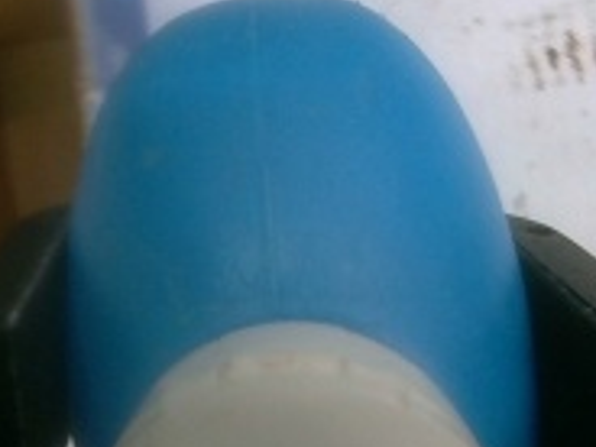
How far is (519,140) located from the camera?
1.347 feet

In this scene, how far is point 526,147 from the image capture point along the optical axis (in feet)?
1.35

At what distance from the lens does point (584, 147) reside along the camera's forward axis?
41.2 cm

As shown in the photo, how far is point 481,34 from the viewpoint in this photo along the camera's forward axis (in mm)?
402

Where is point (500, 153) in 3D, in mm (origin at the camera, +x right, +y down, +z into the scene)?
(111, -39, 412)

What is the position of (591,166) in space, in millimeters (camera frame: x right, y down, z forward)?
(161, -31, 414)

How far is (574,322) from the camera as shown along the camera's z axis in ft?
0.28

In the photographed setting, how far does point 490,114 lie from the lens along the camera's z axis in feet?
1.34

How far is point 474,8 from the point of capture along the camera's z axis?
0.40 metres

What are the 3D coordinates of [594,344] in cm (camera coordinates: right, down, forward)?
(3.2, 1.4, 8.2)

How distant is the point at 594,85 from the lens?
0.41 m

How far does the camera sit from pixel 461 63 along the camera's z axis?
1.323 ft
